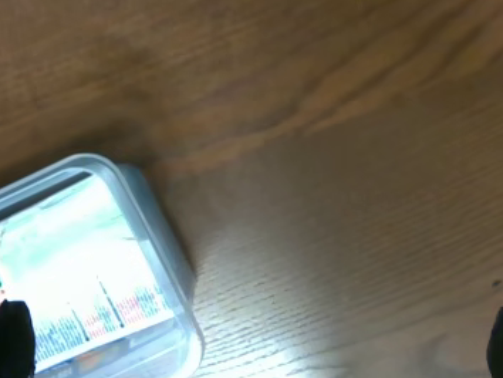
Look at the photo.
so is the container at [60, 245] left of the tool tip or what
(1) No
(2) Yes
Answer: 2
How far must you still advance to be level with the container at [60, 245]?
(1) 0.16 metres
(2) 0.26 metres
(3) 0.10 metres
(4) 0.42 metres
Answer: 1
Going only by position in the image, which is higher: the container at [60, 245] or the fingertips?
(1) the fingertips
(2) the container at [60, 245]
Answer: 2
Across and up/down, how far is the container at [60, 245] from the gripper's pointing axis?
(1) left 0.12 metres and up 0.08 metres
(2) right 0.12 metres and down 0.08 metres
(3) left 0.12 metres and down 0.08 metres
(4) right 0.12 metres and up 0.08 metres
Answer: 3
